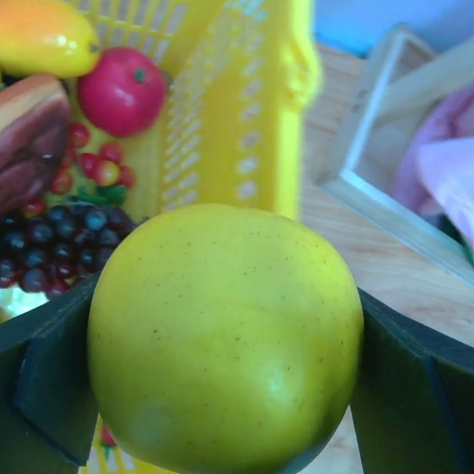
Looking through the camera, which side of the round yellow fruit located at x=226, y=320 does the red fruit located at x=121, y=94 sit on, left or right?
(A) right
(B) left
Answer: B
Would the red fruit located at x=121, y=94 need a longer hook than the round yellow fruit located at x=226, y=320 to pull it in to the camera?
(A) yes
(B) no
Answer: A
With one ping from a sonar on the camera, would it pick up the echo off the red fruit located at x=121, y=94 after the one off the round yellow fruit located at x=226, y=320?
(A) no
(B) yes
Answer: B
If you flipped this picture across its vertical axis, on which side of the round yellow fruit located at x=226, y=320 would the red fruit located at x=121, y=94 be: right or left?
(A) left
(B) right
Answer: B
